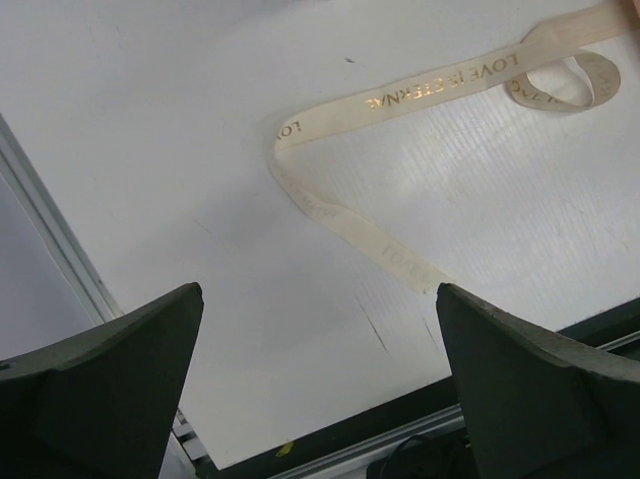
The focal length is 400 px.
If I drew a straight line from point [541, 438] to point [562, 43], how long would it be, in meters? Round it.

approx 0.30 m

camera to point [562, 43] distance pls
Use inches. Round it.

About 11 in from the camera.

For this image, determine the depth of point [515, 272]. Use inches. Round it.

Roughly 13 in.

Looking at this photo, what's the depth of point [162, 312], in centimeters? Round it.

I'd estimate 11 cm.

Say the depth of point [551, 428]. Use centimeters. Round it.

Depth: 7 cm.

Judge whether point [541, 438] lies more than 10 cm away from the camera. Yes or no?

No

